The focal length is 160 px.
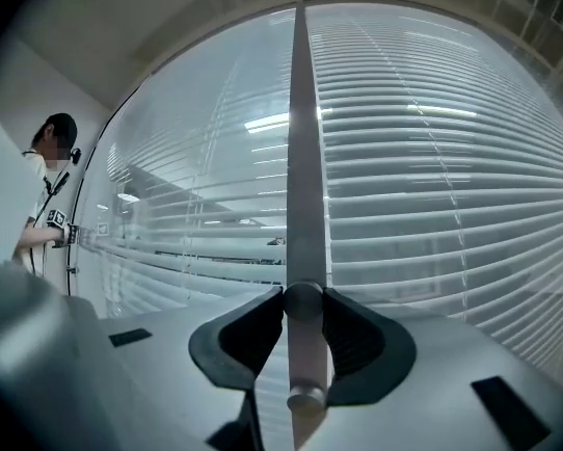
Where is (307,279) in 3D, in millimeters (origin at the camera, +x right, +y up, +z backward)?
(19, -39, -111)

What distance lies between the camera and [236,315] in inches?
2.82

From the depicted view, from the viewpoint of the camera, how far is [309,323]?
0.352ft

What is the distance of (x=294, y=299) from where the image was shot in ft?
0.356

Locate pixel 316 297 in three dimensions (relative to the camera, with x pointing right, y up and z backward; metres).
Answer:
(0.023, -0.051, -0.105)

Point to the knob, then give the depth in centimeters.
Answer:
(304, 303), 10.7 centimeters

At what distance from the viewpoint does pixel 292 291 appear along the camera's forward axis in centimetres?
10.9

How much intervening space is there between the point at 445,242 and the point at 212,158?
27.7cm

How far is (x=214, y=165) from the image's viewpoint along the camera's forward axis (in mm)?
196

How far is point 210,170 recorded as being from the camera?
197mm

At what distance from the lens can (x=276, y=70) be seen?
185 mm

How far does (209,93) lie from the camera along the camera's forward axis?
0.232m
